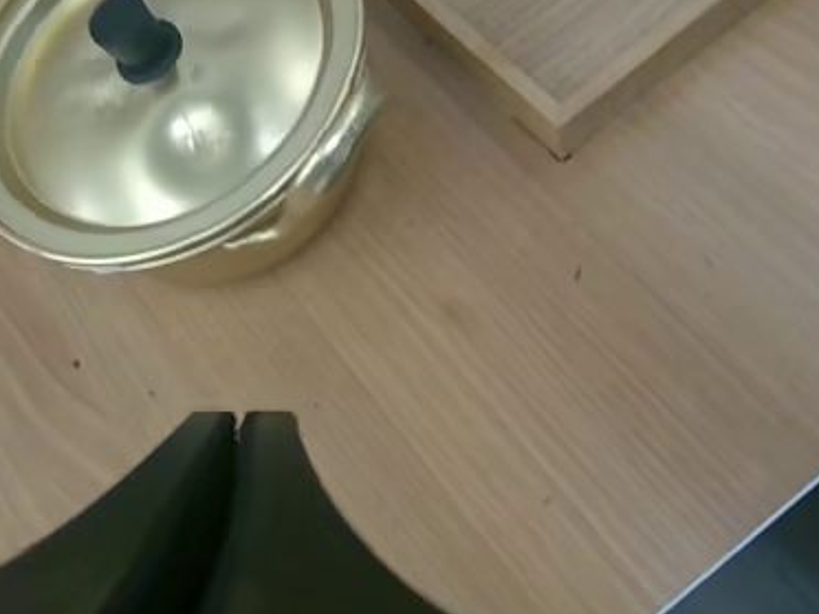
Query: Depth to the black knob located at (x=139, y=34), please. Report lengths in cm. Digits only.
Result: 26.9
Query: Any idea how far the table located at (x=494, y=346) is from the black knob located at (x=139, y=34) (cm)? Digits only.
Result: 15.6
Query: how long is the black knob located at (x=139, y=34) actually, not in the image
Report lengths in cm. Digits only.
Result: 3.0
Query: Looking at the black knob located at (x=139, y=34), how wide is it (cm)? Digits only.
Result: 1.9
